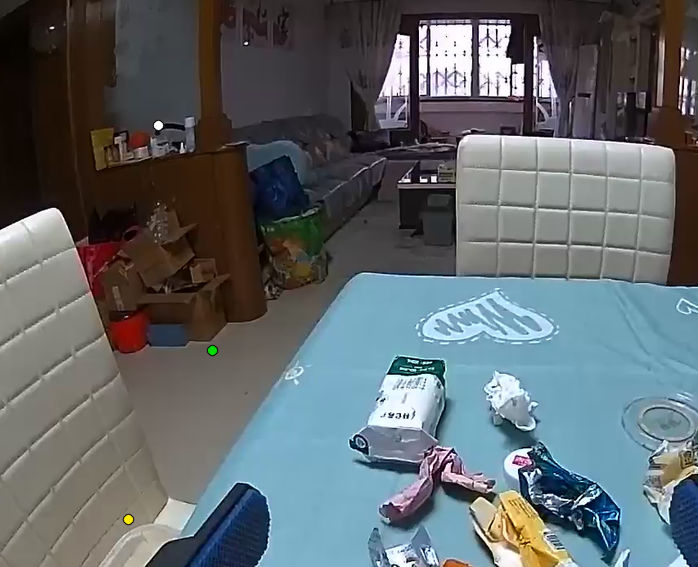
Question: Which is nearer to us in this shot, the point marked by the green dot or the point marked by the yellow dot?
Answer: The point marked by the yellow dot

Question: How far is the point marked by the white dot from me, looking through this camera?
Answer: 2591mm

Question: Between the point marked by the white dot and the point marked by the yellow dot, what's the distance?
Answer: 2392mm

